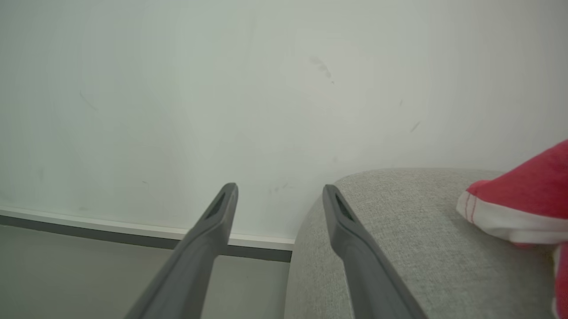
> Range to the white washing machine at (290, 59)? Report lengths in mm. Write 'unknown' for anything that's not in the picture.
unknown
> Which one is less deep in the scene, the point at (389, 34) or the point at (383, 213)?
point at (383, 213)
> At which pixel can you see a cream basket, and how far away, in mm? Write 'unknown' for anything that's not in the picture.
unknown
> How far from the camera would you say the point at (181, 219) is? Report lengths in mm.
485
